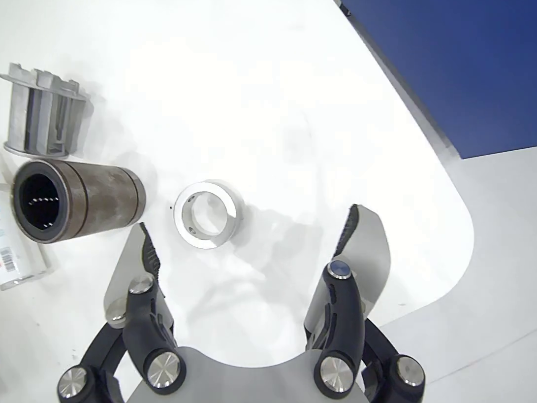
The dark steel cylinder measures 2 in across.
In this photo, of the white bottle and the dark steel cylinder, the more distant one is the white bottle.
